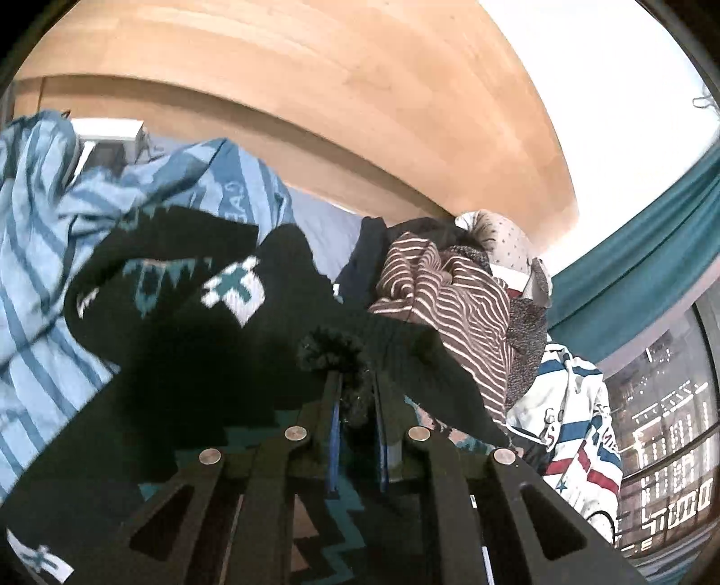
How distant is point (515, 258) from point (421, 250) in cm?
26.8

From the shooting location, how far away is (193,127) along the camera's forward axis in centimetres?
26.7

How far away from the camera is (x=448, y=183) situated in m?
0.483

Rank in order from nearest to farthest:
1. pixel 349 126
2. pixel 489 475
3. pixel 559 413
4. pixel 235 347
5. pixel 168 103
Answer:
1. pixel 489 475
2. pixel 235 347
3. pixel 168 103
4. pixel 349 126
5. pixel 559 413

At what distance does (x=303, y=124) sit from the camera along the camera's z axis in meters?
0.321

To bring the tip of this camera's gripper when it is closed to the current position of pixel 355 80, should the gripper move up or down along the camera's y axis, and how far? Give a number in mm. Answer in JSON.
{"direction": "up", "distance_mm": 325}

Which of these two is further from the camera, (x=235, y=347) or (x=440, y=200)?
(x=440, y=200)

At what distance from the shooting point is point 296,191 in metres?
0.428

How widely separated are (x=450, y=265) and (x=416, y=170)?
0.601 ft

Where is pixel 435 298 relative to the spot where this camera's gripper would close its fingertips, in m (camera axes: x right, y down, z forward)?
(0.097, -0.042, 0.202)

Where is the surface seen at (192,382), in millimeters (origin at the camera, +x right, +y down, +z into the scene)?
(-94, 45, 134)

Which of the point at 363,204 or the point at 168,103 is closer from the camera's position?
the point at 168,103

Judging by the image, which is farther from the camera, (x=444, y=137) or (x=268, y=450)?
(x=444, y=137)

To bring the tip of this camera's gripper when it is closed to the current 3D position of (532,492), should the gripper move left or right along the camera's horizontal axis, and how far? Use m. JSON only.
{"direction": "right", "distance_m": 0.045}

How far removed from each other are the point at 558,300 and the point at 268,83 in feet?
3.149

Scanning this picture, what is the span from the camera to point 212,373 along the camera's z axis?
139 mm

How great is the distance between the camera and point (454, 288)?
374 millimetres

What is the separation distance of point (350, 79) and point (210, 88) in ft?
0.583

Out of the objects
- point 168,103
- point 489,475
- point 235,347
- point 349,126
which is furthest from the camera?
point 349,126

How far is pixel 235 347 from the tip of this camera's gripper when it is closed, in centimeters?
7.2

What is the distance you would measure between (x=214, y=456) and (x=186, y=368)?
9.3cm

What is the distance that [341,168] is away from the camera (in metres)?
0.414

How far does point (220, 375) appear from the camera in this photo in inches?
5.48

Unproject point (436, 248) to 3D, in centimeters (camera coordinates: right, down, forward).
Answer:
(12.8, -9.0, 42.3)

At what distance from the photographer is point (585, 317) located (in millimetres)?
674

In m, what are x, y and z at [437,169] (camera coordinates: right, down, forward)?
(0.147, -0.246, 0.449)

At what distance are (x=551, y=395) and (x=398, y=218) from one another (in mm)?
519
